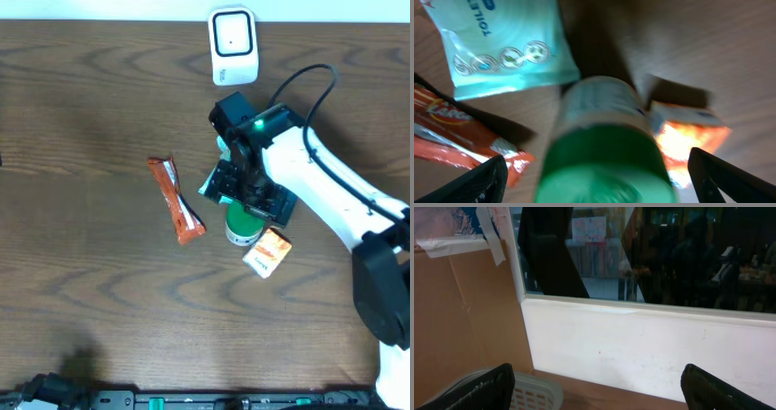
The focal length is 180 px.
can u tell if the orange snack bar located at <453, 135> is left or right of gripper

left

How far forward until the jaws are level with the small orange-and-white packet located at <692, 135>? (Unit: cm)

approx. 3.7cm

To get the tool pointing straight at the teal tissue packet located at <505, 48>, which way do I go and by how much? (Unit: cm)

left 5.1cm, up 5.5cm

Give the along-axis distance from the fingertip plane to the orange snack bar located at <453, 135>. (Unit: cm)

approx. 4.5cm

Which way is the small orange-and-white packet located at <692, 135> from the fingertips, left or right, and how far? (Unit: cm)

right 7.0cm

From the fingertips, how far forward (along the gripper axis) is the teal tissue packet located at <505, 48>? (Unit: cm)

approx. 3.5cm

